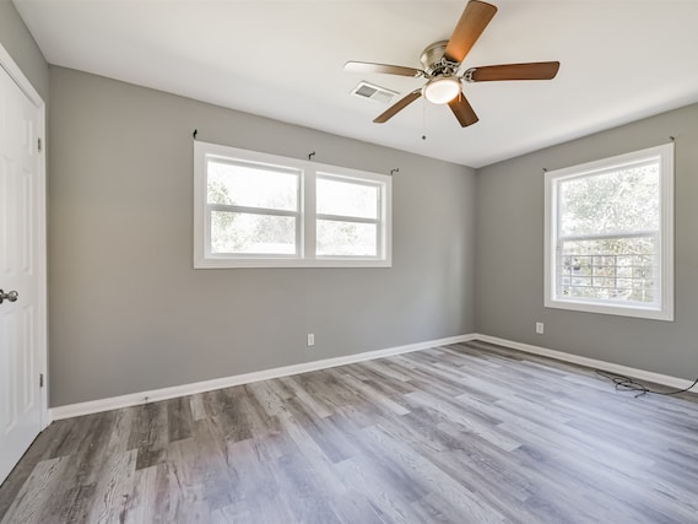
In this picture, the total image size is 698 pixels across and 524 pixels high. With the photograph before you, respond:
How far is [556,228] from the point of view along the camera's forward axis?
3.88m

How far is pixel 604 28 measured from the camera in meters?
1.91

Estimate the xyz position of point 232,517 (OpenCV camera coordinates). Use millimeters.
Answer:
(-535, 1176, 1438)

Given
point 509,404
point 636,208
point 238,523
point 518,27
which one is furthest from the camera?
point 636,208

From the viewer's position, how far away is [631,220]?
3.23m

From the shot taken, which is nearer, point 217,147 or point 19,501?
point 19,501

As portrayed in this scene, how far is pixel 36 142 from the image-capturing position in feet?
7.02

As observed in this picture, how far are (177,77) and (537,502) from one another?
144 inches

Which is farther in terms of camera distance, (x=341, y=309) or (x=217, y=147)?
(x=341, y=309)

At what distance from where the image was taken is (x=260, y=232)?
3186 mm

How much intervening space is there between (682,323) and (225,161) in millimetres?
4616

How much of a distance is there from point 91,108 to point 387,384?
3.42m

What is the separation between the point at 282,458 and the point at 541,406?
2.07 metres

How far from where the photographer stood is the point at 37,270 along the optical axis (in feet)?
7.01

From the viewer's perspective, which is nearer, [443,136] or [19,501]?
[19,501]

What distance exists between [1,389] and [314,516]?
1.75 metres

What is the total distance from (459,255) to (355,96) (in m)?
2.88

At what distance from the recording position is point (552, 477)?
168 cm

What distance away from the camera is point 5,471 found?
1.69 meters

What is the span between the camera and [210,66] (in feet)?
7.80

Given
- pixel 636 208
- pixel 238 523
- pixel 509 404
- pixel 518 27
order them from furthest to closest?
pixel 636 208 > pixel 509 404 > pixel 518 27 > pixel 238 523

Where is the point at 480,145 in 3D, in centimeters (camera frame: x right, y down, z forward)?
(165, -146, 386)

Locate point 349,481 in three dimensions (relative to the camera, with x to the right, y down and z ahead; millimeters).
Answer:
(2, 1184, 1671)
